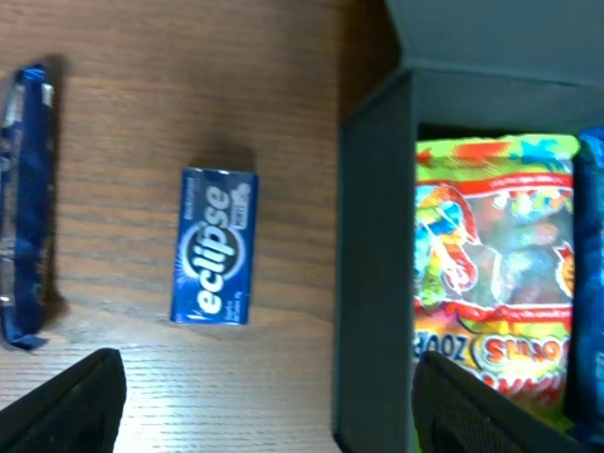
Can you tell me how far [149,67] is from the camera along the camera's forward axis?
21.6cm

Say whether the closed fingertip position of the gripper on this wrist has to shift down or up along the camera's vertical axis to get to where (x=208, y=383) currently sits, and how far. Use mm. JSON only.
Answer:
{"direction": "down", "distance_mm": 52}

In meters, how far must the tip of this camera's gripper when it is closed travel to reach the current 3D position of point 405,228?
0.093

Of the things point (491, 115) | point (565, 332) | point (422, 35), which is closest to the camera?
point (422, 35)

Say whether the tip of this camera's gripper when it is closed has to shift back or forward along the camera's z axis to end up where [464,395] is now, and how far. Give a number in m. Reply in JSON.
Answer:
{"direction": "back", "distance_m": 0.020}

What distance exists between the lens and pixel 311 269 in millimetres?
234

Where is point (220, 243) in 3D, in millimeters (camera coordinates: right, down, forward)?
(-40, 8, 199)

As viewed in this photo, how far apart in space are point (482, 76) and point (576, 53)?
0.045 m

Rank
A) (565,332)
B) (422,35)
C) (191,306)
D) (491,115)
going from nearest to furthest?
(422,35)
(191,306)
(491,115)
(565,332)

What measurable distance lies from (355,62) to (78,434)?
0.757 feet

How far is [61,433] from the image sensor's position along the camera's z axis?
6.7cm

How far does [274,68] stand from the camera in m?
0.233

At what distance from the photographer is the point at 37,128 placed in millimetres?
185

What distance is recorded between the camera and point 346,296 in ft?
0.741

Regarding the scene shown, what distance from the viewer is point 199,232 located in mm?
197

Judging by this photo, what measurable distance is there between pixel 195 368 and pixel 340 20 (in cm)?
21.5

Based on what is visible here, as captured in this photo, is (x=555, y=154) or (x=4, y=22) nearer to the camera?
(x=4, y=22)

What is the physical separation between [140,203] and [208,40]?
0.098m

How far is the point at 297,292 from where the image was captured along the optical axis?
0.761 ft

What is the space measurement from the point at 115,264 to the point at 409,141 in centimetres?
15.8

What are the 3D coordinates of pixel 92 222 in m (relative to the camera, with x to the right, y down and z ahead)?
(-0.111, -0.002, 0.207)

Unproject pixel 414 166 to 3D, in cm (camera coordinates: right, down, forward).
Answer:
(4.3, -2.3, 16.4)

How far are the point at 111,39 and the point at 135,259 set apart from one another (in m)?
0.120

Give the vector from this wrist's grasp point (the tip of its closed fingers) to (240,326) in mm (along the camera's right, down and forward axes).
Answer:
(-25, 21, 129)

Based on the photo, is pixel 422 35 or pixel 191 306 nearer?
pixel 422 35

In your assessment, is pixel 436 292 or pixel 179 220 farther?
pixel 436 292

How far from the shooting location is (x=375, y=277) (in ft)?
0.626
